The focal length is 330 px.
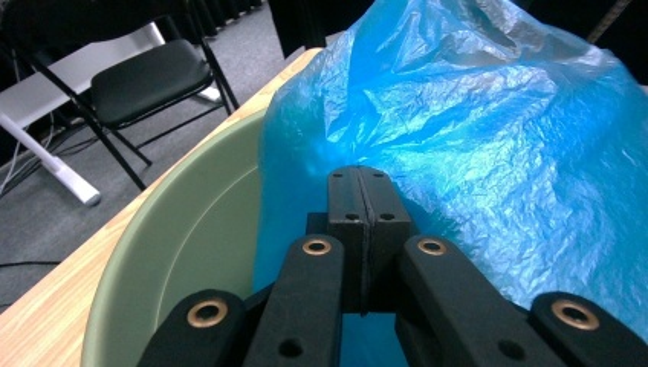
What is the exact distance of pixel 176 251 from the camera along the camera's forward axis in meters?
0.178

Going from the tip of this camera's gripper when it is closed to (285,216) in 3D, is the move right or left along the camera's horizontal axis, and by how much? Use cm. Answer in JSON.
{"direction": "left", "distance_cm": 2.5}

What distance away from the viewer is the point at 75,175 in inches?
57.89

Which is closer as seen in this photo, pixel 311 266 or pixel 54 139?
pixel 311 266

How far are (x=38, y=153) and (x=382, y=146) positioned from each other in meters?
1.830

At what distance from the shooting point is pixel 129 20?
33.43 inches

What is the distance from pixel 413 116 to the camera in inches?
5.04

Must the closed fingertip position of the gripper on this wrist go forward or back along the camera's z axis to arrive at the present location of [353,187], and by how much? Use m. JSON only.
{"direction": "back", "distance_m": 0.018}

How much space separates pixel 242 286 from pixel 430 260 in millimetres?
177

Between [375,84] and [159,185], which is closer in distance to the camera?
[375,84]

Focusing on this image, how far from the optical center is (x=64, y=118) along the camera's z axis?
1.748m

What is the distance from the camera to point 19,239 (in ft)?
4.369

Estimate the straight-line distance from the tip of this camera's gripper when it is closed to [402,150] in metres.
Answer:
0.027

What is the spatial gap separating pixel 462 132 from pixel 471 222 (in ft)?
0.123

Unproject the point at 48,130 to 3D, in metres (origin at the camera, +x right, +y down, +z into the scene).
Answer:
(-1.426, -0.274, 1.701)

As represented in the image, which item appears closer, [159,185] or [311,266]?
[311,266]

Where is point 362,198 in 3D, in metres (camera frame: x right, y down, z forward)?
(0.011, 0.004, 0.090)

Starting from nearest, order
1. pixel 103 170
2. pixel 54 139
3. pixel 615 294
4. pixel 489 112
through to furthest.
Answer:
1. pixel 615 294
2. pixel 489 112
3. pixel 103 170
4. pixel 54 139

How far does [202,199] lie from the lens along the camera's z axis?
192 mm

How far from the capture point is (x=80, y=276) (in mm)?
394

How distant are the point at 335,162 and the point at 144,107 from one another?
1051 mm

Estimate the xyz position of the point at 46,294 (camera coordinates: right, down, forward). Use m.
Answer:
(-0.325, 0.129, 0.385)

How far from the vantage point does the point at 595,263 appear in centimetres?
9.1

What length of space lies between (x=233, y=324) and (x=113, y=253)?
0.125 meters

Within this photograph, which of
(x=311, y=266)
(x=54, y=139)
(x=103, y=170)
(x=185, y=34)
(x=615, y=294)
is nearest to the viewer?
(x=311, y=266)

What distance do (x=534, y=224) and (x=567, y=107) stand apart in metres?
0.054

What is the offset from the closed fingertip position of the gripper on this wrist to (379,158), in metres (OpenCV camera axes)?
(0.010, -0.017, 0.005)
